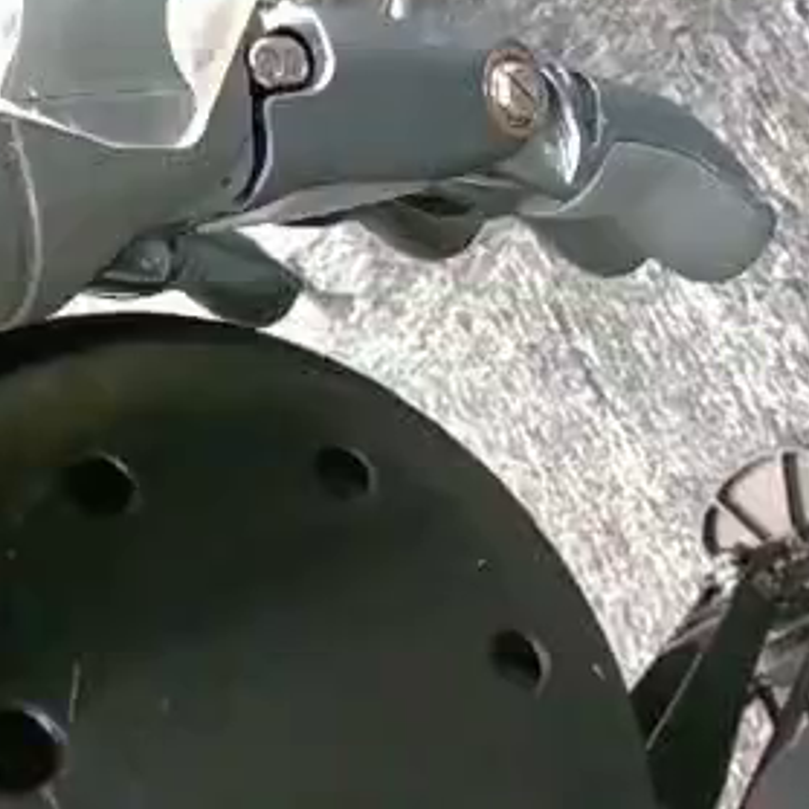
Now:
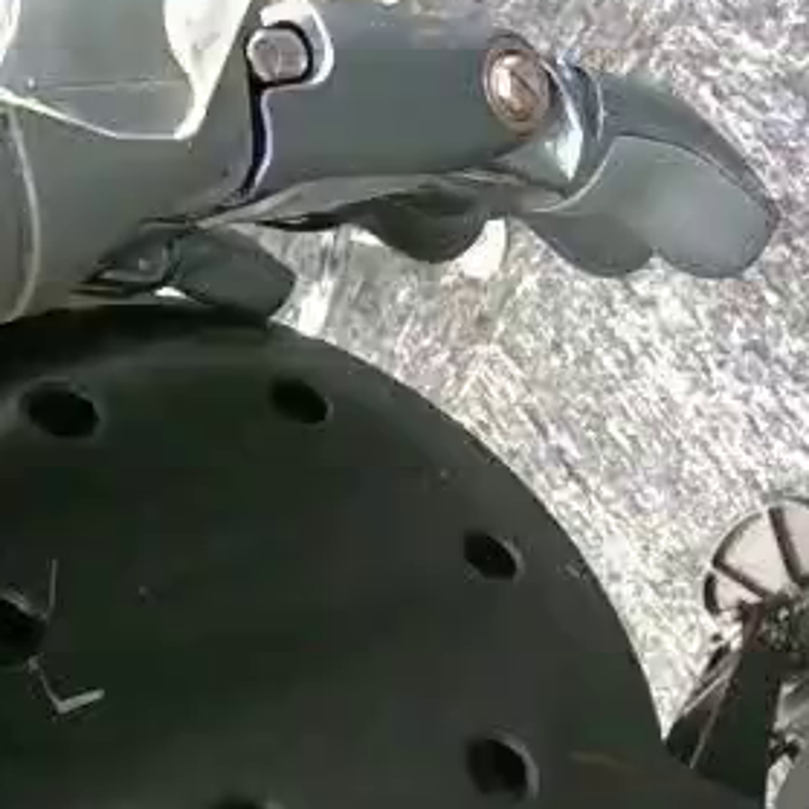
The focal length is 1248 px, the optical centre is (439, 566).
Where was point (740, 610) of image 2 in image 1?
[738, 553]
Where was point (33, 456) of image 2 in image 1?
[63, 532]
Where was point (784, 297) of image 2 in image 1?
out of view
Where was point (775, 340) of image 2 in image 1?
out of view
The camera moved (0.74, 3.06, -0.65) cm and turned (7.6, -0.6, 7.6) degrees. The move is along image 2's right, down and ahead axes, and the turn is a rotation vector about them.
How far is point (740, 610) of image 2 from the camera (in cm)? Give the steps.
Match in image 1: (738, 553)
Lens distortion: small
With the camera's turn undone = (738, 553) rotated by (-7.6, 0.6, -7.6) degrees = (760, 678)
Parallax in y = 678 - 610 = 68 px
Pixels from centre = 678 - 566 = 112 px
Depth = (focal length · move down - pixels from centre · move ahead) / parallax = (1248 · 3.06 - 112 · (-0.65)) / 68 = (3818.88 - (-72.8)) / 68 = 3891.68 / 68 = 57.2 cm
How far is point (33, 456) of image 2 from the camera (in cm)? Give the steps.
Match in image 1: (63, 532)
Lens distortion: small
With the camera's turn undone = (63, 532) rotated by (-7.6, 0.6, -7.6) degrees = (84, 747)
Parallax in y = 747 - 456 = 291 px
Pixels from centre = 747 - 566 = 181 px
Depth = (focal length · move down - pixels from centre · move ahead) / parallax = (1248 · 3.06 - 181 · (-0.65)) / 291 = (3818.88 - (-117.65)) / 291 = 3936.53 / 291 = 13.5 cm
